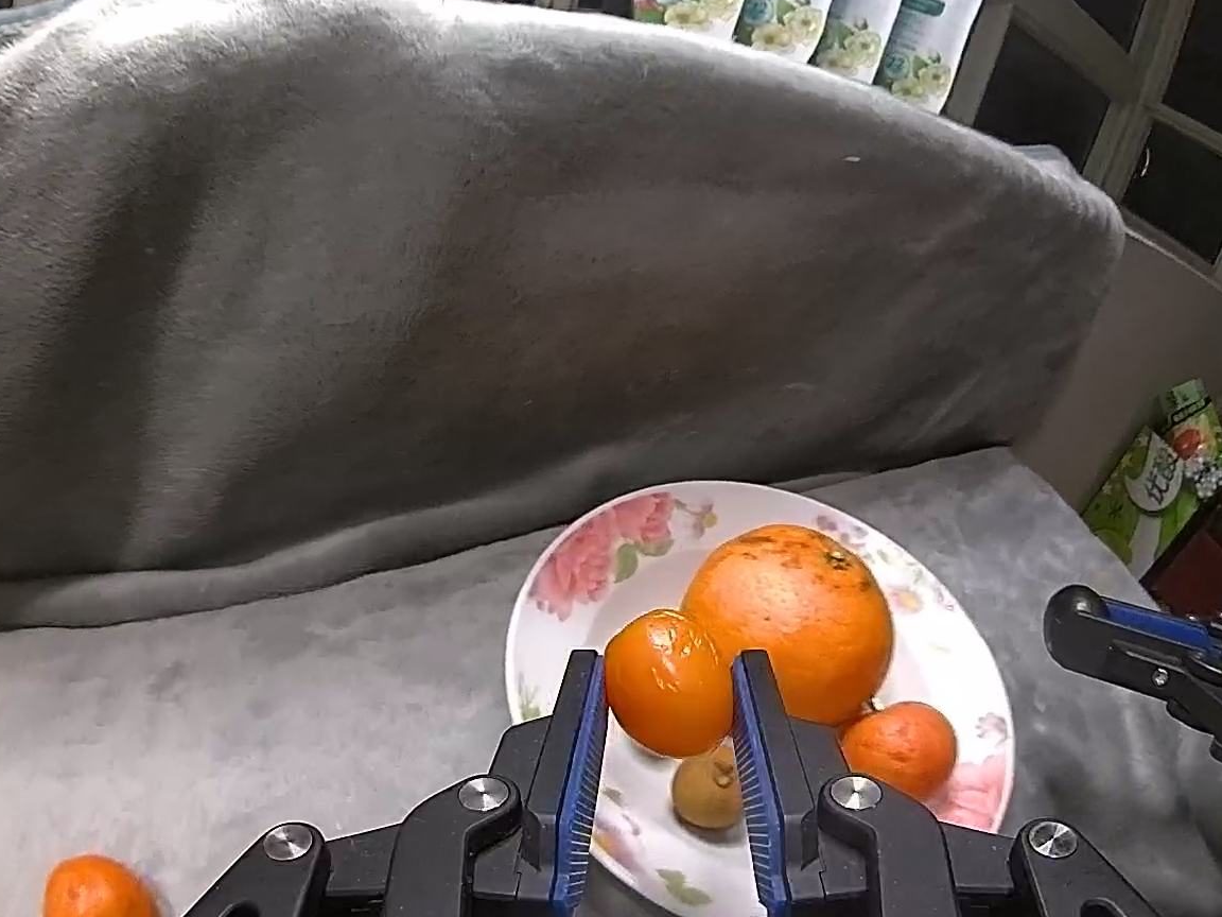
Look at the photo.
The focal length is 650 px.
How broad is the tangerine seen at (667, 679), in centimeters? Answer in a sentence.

I'd estimate 2 centimeters.

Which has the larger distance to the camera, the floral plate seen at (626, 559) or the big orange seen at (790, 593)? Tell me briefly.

The floral plate.

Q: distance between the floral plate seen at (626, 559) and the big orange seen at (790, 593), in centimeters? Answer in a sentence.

It comes to 7 centimeters.

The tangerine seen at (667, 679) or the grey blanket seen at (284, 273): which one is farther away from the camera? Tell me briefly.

Looks like the grey blanket.

